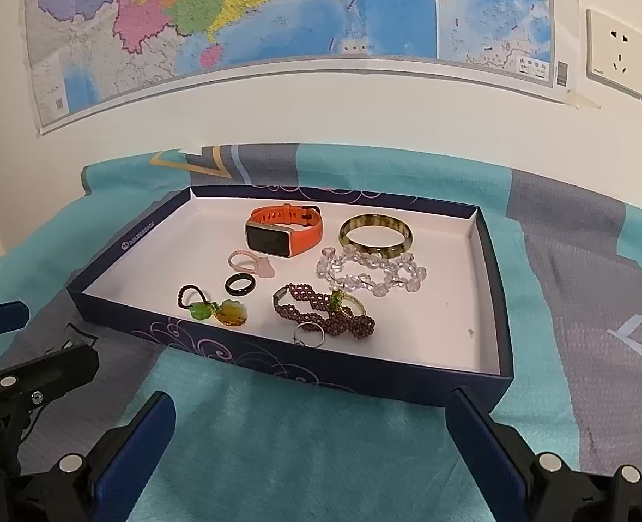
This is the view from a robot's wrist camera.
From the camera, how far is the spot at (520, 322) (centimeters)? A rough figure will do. 20 cm or so.
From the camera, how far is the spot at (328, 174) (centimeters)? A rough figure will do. 39 cm or so.
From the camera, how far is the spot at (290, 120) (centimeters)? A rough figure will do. 39 cm or so.
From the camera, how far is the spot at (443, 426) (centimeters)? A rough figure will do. 14 cm or so.
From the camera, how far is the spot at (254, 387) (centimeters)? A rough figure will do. 17 cm or so.
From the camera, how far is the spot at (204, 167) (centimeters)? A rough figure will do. 44 cm or so.
